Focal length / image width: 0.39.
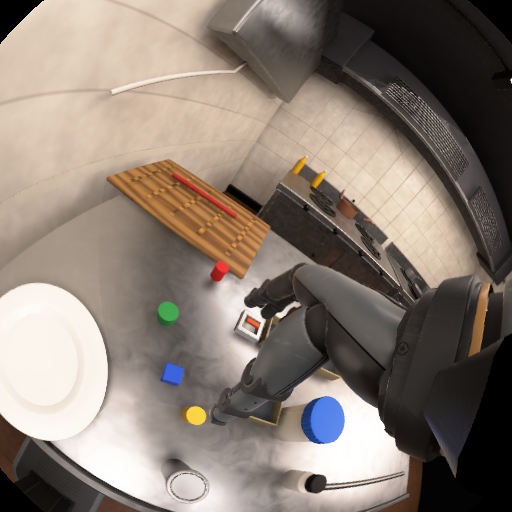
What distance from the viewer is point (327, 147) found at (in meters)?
2.290

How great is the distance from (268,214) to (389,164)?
197.8 centimetres

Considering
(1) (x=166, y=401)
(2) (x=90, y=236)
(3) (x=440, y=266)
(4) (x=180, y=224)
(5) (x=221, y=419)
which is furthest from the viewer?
(3) (x=440, y=266)

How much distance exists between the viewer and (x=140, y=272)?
16.69 inches

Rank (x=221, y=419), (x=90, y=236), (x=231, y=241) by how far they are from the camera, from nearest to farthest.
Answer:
(x=221, y=419) → (x=90, y=236) → (x=231, y=241)

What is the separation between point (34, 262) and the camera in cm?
25.2

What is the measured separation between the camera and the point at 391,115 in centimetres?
156.2

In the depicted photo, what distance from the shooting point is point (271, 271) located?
0.700m

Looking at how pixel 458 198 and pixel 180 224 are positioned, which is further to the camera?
pixel 458 198

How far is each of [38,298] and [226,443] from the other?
0.464m

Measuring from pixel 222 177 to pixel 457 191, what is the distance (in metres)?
3.140

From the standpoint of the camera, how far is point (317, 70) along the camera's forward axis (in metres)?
1.609

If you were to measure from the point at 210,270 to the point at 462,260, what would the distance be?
14.273 feet

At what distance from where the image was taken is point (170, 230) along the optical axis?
56.8cm

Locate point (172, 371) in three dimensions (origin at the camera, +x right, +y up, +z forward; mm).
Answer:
(-146, -202, 290)

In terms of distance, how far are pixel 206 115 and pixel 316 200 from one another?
123.7cm

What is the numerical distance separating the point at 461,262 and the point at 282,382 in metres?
4.451

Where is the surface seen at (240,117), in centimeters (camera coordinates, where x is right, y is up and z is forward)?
(-14.0, 125.3, 151.0)

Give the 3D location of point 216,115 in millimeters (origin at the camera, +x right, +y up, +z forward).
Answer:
(-280, 995, 1159)

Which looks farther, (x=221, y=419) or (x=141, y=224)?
(x=141, y=224)

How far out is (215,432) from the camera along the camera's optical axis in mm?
272

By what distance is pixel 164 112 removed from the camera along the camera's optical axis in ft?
2.368

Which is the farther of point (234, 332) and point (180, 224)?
point (180, 224)
